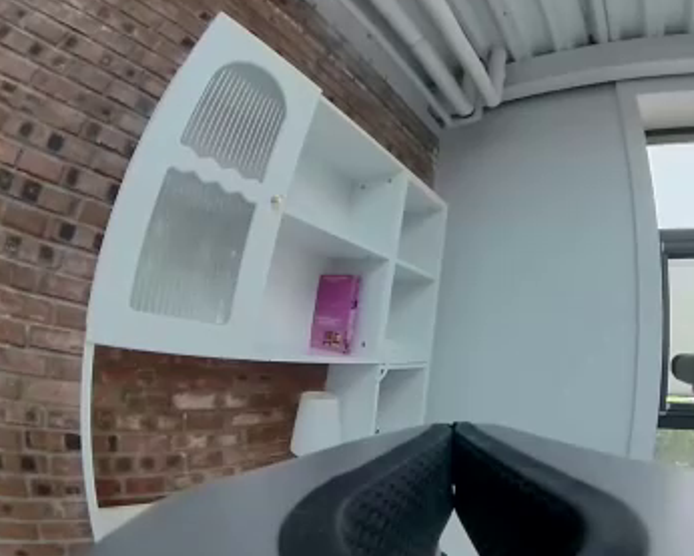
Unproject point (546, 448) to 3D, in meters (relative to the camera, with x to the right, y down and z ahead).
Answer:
(0.057, 0.053, 0.070)

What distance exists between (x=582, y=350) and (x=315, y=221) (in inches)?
42.15

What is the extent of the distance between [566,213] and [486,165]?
1.752 ft

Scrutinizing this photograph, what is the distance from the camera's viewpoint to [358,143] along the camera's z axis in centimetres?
89.3

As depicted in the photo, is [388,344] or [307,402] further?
[388,344]

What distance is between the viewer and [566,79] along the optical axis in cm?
108.7

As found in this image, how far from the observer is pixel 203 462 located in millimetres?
811

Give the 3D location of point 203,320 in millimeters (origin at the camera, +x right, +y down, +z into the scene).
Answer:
(-263, 74, 564)

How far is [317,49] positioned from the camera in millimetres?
1072

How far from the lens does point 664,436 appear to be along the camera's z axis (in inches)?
30.07

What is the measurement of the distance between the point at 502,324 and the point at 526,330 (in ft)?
0.38

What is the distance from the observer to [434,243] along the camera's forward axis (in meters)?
1.16

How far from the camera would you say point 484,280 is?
129.5 cm

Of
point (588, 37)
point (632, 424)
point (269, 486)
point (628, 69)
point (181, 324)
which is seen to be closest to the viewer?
point (269, 486)

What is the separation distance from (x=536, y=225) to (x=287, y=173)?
1.08 m

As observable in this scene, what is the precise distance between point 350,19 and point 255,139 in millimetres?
962

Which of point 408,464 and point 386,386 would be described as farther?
point 386,386

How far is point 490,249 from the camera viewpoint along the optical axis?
1305mm

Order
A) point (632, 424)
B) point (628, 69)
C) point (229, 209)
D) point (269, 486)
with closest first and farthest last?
point (269, 486) → point (229, 209) → point (632, 424) → point (628, 69)

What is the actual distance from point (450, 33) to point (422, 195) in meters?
0.68

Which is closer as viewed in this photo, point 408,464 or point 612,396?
point 408,464

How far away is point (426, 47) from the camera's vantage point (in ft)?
3.50

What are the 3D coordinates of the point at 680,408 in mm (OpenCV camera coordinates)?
(1412, 609, 726)
